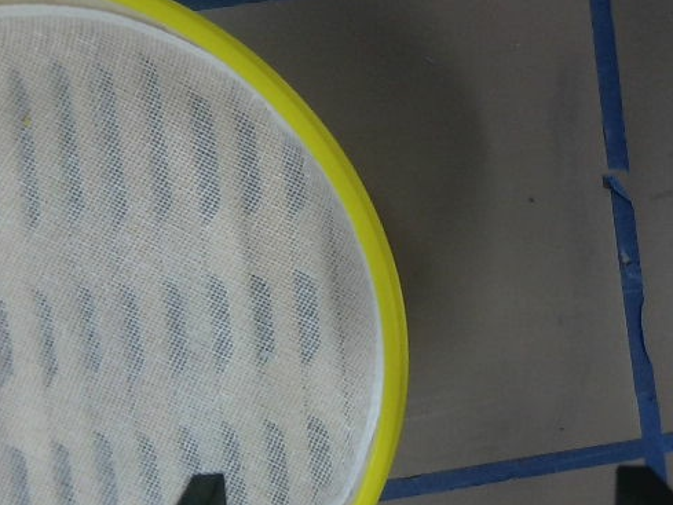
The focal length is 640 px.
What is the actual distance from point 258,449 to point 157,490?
37 mm

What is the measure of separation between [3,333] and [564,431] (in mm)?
244

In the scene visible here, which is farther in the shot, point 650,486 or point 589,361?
point 589,361

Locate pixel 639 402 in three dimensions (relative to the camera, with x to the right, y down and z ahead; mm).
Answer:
(146, 72, 302)

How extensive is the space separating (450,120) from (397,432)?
158mm

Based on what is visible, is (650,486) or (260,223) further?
(260,223)

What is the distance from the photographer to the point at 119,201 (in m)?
0.214

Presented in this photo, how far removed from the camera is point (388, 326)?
177 millimetres

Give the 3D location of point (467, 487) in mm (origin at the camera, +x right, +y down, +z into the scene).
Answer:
(63, 114, 306)

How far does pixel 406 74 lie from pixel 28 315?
18.4 centimetres

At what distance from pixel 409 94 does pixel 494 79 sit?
4.0cm

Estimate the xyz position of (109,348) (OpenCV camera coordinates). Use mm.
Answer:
(-76, 32, 219)

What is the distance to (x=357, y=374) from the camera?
0.211 metres

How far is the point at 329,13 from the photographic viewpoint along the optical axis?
29.0 cm

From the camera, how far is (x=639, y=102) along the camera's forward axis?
291mm

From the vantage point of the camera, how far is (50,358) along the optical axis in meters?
0.220

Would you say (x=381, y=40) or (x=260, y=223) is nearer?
(x=260, y=223)

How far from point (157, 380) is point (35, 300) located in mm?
48

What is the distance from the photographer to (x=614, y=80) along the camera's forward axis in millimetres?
291

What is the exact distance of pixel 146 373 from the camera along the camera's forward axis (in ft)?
0.719

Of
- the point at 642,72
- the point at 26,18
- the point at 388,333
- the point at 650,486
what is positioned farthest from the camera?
the point at 642,72

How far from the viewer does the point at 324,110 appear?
0.294 m

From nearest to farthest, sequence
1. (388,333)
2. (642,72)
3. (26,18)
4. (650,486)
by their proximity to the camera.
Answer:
(650,486), (388,333), (26,18), (642,72)
